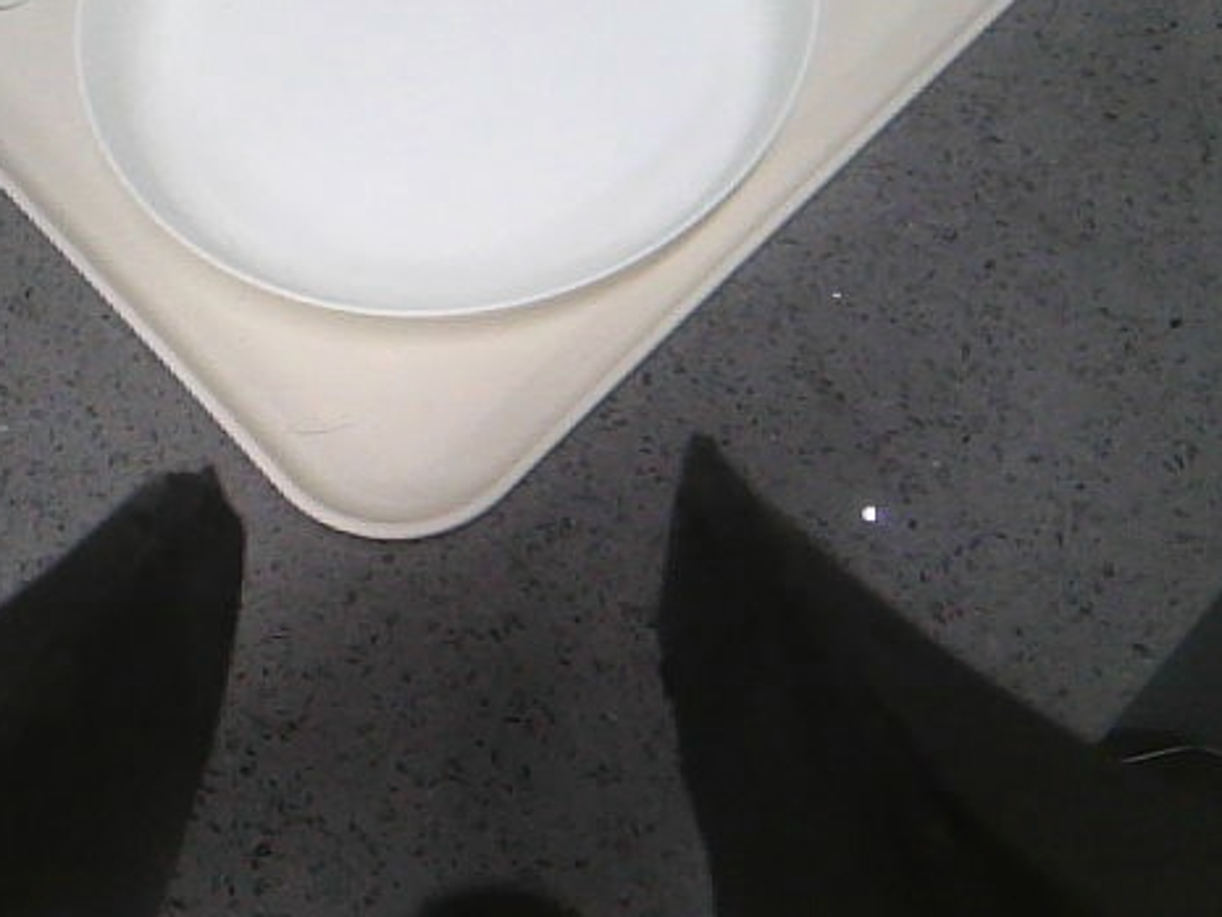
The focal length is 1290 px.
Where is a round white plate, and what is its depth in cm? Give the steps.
Pixel: (445, 19)
Opposite edges: (80, 14), (815, 14)
Size in the image = 815 - 80 = 735 px
Real size: about 18.5 cm
Depth = focal length * real size / size in the image = 1290 * 18.5 / 735 = 32.5 cm
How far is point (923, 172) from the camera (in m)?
0.307
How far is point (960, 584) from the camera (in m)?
0.264
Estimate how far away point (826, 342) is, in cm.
29.0
